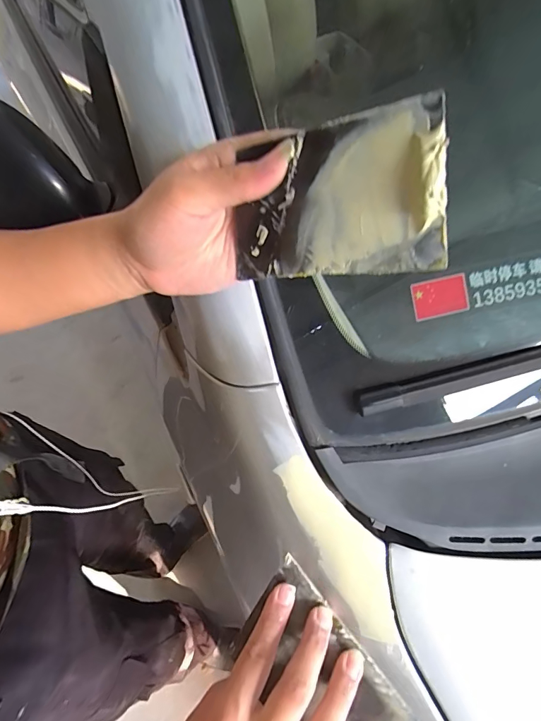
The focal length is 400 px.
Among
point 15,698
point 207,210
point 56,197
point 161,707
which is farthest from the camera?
point 161,707

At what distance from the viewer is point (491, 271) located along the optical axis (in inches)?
11.82

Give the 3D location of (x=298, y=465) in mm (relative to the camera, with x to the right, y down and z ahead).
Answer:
(21, 79, 297)

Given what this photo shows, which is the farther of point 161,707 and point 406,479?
point 161,707

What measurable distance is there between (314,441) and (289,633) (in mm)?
137

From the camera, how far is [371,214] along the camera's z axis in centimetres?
20.3

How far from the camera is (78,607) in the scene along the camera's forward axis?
48.9 centimetres

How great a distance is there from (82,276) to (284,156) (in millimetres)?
162

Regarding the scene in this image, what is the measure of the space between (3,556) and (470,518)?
43.1cm

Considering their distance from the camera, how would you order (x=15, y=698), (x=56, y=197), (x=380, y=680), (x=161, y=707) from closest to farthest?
(x=380, y=680)
(x=56, y=197)
(x=15, y=698)
(x=161, y=707)

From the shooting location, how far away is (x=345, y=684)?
26.1 centimetres

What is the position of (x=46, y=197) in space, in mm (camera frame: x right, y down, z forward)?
(-192, -139, 341)

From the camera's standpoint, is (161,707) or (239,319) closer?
(239,319)

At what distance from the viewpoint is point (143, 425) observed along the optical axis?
1.342 meters

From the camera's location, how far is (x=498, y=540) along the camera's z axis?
0.281 metres

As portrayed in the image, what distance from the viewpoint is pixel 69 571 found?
48.8 cm

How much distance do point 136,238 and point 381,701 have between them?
13.63 inches

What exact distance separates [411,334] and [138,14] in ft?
0.980

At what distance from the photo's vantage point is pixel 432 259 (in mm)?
199

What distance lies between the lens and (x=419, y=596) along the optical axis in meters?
0.278

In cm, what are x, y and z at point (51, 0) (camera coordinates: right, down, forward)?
(-47.9, -78.7, 86.8)

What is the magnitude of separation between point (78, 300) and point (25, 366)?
1248 mm

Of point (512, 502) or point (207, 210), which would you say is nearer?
point (207, 210)
